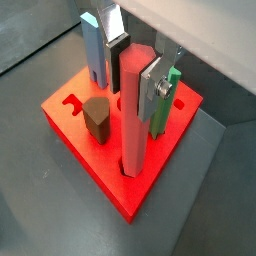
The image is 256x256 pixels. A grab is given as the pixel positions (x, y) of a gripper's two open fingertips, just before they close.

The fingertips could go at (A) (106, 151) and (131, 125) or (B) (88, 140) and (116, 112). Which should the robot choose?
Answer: B

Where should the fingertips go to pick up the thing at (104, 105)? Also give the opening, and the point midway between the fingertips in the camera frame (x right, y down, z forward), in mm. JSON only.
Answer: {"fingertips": [[79, 127], [117, 118]], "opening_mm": 63, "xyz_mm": [-44, -6, 258]}

